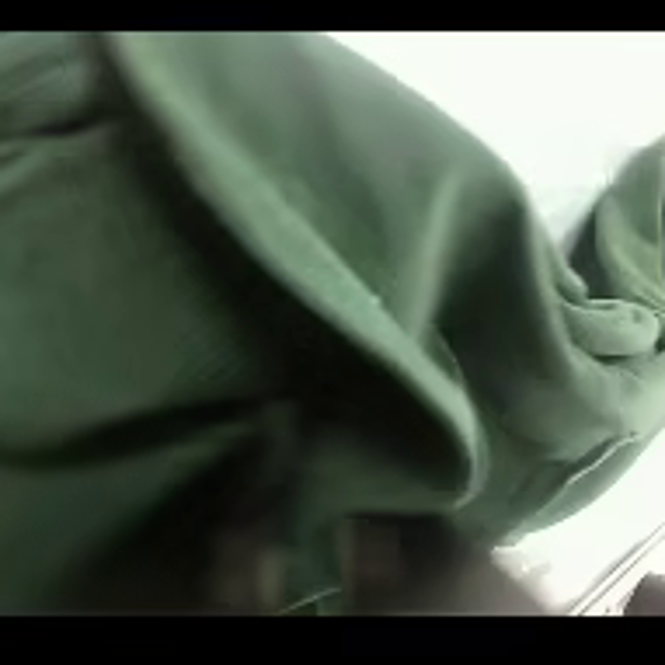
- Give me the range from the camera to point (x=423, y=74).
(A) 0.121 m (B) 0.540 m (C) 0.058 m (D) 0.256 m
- D
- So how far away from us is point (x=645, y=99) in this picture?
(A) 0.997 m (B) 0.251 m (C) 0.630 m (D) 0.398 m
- D
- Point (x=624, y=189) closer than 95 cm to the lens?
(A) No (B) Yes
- B
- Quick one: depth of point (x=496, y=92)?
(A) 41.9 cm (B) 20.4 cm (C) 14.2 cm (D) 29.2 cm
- D
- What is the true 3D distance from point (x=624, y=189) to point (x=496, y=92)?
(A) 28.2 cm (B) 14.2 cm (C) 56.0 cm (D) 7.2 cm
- B
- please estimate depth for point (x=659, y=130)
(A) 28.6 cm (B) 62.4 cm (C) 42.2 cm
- C
